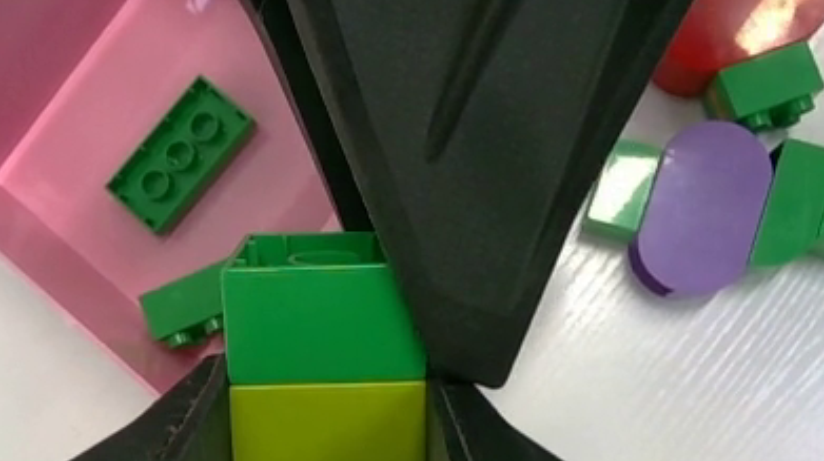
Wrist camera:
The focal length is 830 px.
[request] Ignoring horizontal offset, is the purple lego seen at 711,188 down or up from the wide pink bin seen at 106,15 in the frame?
[reply] Down.
[request] From this view, does the green brick seen at 201,135 appear narrower than 2 centimeters? (Y/N)
[reply] N.
[request] To be placed on the wide pink bin seen at 106,15, does the green brick seen at 201,135 have to go down or up in the frame?
[reply] Up.
